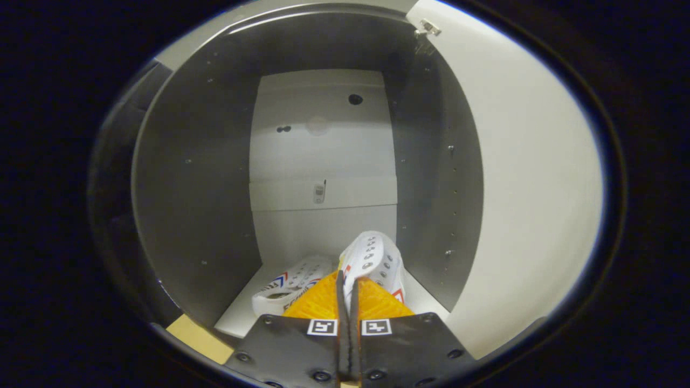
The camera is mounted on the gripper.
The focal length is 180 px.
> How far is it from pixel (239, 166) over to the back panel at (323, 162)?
Approximately 18.1 cm
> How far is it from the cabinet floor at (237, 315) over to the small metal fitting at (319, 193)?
Approximately 31.4 cm
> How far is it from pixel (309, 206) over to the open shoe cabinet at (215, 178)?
Approximately 20.5 cm
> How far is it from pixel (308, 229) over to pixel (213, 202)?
Approximately 21.3 cm
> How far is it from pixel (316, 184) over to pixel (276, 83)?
Approximately 34.3 cm
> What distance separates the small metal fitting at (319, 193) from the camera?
Approximately 37.1 cm
